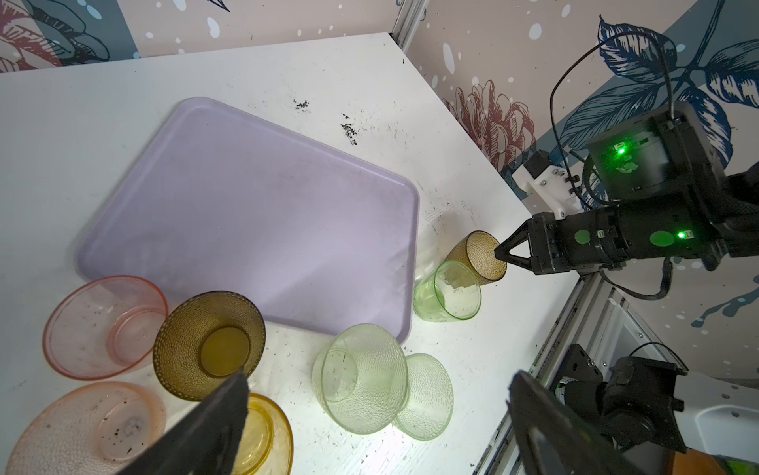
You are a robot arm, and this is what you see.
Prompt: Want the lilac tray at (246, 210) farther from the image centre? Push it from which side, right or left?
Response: Right

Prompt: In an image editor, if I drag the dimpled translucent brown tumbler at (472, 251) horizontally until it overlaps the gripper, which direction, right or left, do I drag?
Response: Left

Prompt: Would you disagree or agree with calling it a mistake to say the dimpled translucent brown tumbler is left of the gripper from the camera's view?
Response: Agree

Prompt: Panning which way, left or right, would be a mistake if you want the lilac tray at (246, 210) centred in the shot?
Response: Right

